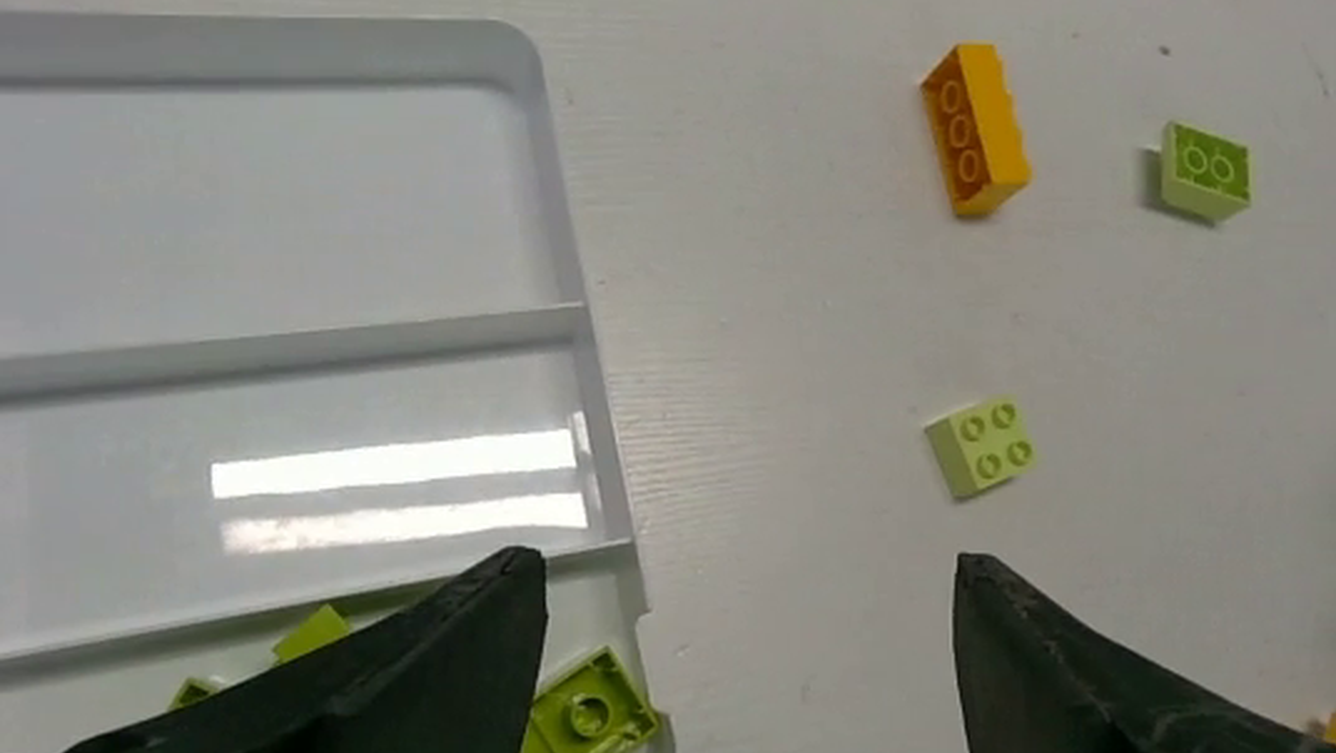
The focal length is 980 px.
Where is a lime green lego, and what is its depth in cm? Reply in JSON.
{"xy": [1205, 168], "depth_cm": 46.1}
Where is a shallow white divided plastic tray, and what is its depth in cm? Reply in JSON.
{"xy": [302, 377], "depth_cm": 31.7}
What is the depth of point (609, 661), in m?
0.314
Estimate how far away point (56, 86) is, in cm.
30.9
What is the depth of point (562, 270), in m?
0.353
